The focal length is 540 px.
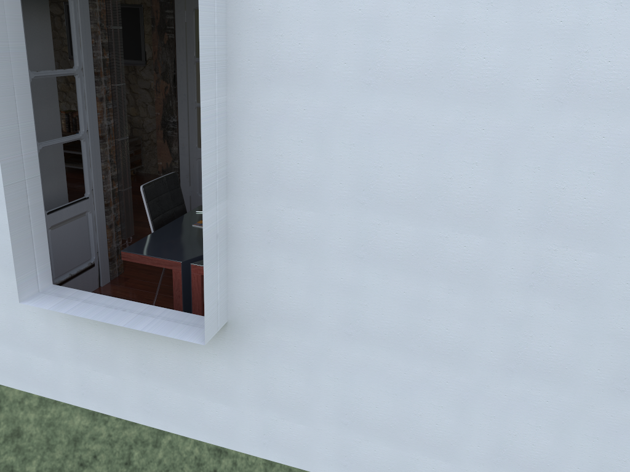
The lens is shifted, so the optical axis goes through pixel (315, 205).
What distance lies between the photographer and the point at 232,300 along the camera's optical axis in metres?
2.38

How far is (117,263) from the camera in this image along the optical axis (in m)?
4.28

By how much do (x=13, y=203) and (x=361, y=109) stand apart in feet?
5.19

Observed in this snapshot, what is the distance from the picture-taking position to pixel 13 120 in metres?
2.32

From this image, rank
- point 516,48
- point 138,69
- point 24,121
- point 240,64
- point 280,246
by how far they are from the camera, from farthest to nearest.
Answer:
point 138,69 → point 24,121 → point 280,246 → point 240,64 → point 516,48

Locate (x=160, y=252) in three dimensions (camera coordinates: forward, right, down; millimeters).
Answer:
(3164, -899, 275)

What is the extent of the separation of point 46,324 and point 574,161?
100 inches

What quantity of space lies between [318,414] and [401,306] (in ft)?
2.23

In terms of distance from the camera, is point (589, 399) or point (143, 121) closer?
point (589, 399)

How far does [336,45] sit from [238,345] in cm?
137

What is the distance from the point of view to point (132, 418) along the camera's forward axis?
2781 mm

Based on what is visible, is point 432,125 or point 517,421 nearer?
point 432,125

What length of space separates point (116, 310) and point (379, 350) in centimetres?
119

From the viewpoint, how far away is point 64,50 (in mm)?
7092

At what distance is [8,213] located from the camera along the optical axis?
2.37 meters

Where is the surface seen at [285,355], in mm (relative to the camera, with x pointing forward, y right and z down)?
(2383, -131, 657)

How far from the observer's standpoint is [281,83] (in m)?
2.04

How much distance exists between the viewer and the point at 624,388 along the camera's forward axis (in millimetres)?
1973

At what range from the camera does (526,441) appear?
7.05 ft

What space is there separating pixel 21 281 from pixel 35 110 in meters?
1.72

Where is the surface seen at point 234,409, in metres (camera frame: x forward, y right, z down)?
(2.56, -0.38, 0.96)

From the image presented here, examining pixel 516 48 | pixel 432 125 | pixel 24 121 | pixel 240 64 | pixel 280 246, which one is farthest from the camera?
pixel 24 121

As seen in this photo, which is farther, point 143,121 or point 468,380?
point 143,121
